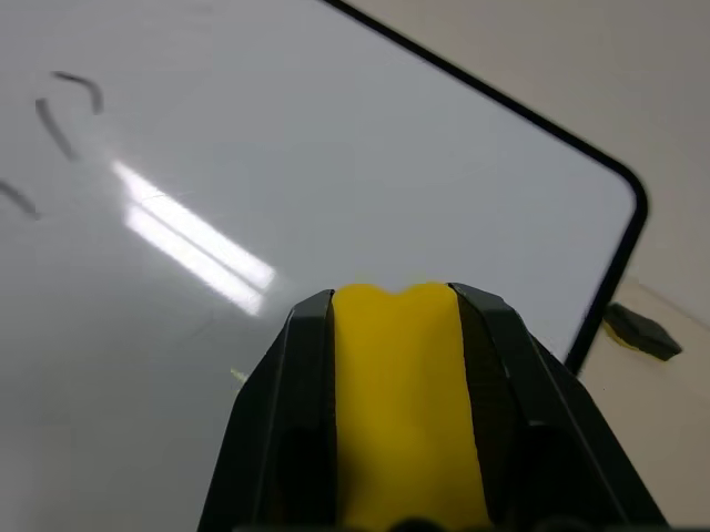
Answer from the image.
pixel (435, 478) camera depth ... 75 millimetres.
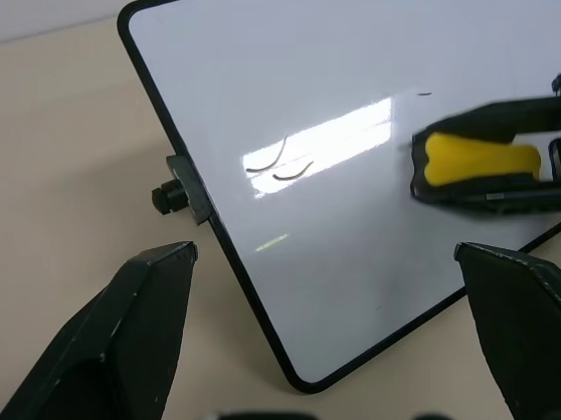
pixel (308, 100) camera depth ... 171 millimetres.
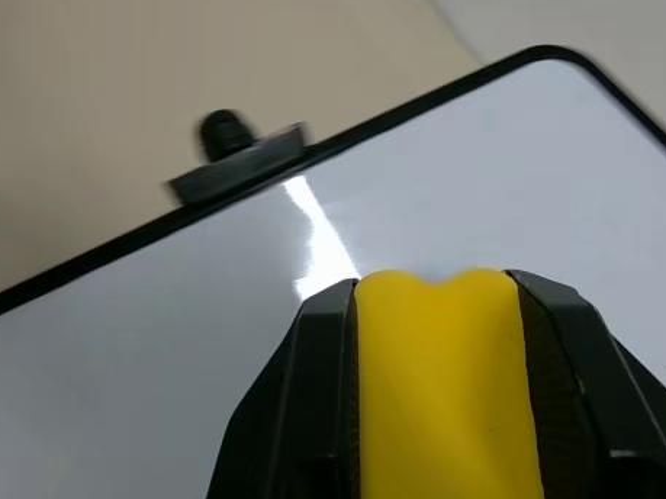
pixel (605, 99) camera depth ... 127 millimetres.
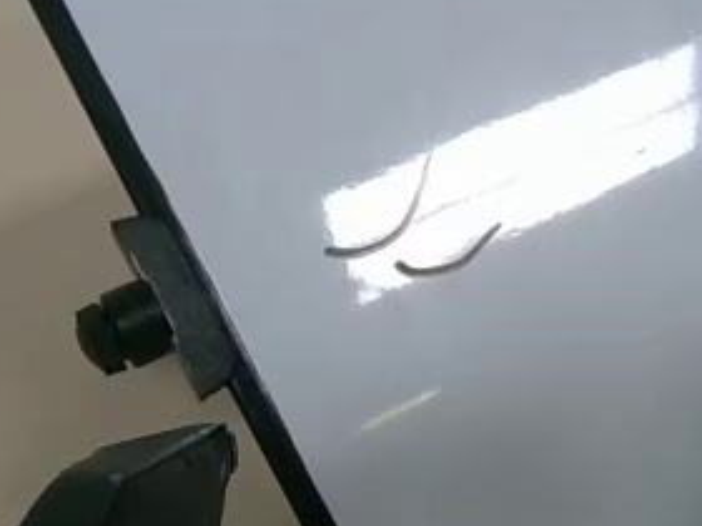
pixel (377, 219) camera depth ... 161 millimetres.
